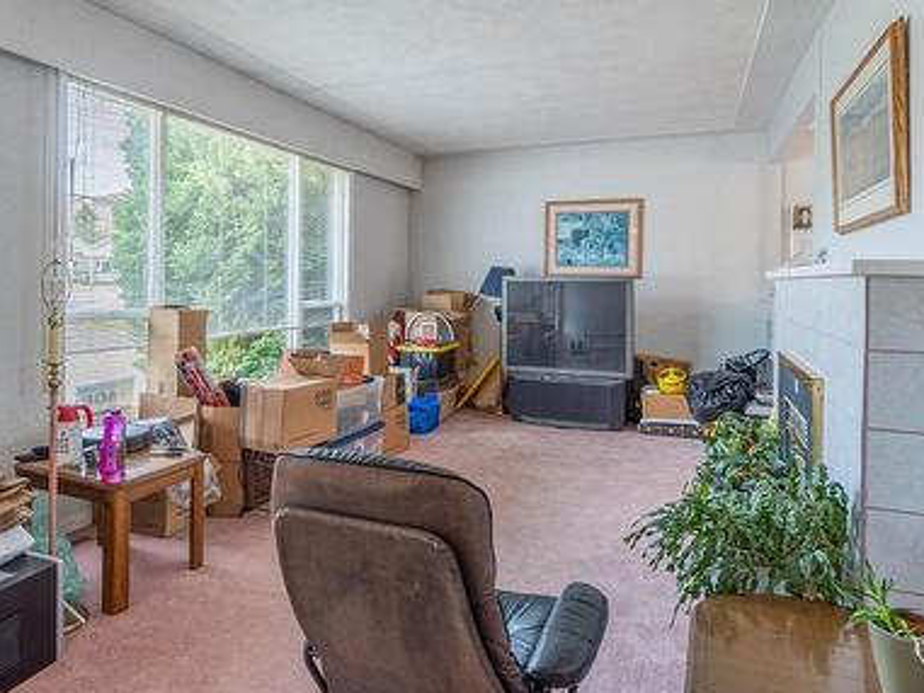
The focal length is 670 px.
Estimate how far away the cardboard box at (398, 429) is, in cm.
479.7
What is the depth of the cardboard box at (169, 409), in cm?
337.9
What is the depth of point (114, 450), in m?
2.558
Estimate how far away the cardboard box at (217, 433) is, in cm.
349.4
